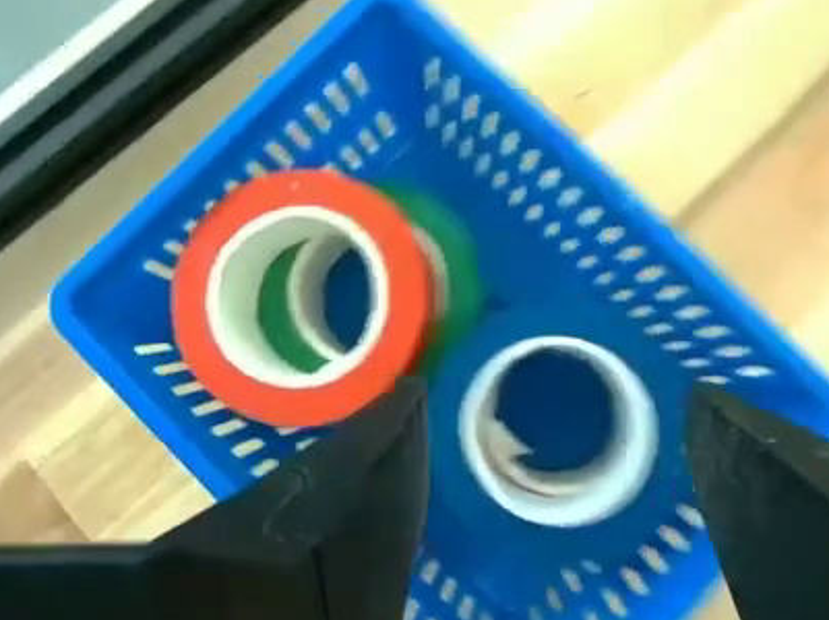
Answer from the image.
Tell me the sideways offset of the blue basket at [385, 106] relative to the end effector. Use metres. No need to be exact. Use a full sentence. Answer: The horizontal offset in the image from the tool tip to the blue basket at [385, 106] is 0.04 metres left.
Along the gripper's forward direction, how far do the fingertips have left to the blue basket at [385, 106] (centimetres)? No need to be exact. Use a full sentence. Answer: The remaining forward travel before the fingers are even with the blue basket at [385, 106] is 10 centimetres.
